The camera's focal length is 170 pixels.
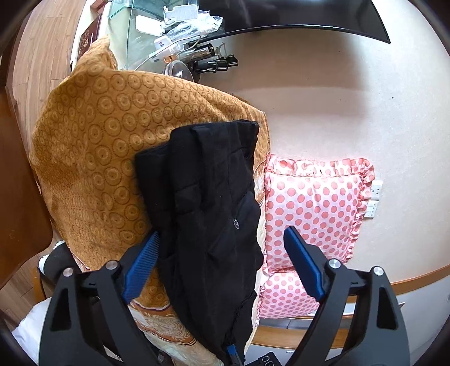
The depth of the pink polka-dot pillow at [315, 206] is fifty-three centimetres.
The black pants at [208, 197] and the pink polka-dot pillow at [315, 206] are fifty-three centimetres apart.
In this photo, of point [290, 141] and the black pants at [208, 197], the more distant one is point [290, 141].
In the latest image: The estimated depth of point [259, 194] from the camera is forty-five centimetres.
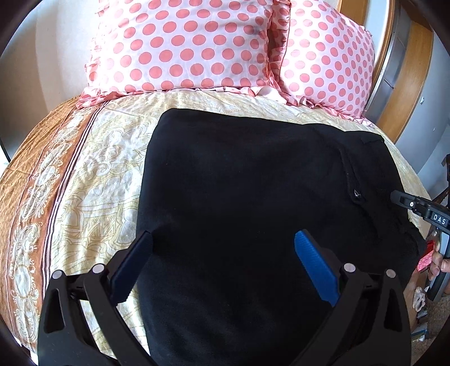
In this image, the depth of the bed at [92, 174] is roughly sixteen centimetres.
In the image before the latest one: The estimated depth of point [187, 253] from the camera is ten centimetres.
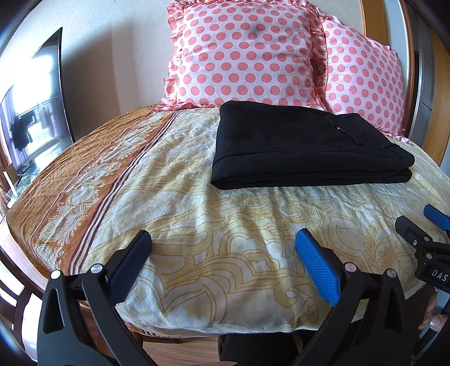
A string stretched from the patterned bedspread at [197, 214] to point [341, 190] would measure fifteen centimetres.
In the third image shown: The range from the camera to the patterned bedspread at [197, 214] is thirteen centimetres.
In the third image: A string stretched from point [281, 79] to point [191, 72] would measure twenty-five centimetres.
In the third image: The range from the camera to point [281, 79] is thirty-nine centimetres.
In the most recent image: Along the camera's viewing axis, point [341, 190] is sixteen centimetres out.
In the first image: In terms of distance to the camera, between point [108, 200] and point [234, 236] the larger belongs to point [234, 236].
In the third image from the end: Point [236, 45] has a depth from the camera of fifty-one centimetres.
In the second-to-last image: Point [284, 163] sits sixteen centimetres from the camera.
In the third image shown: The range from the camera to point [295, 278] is nine centimetres.
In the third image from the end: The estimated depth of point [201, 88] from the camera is fifteen centimetres.
